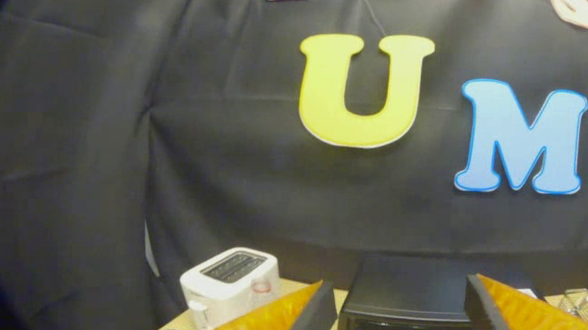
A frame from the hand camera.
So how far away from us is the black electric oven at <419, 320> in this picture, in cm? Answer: 34.0 cm
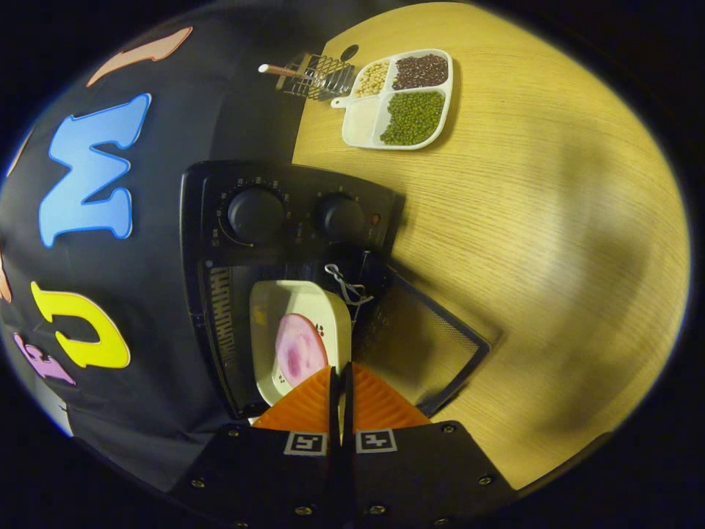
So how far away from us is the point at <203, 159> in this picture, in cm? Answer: 34.7 cm
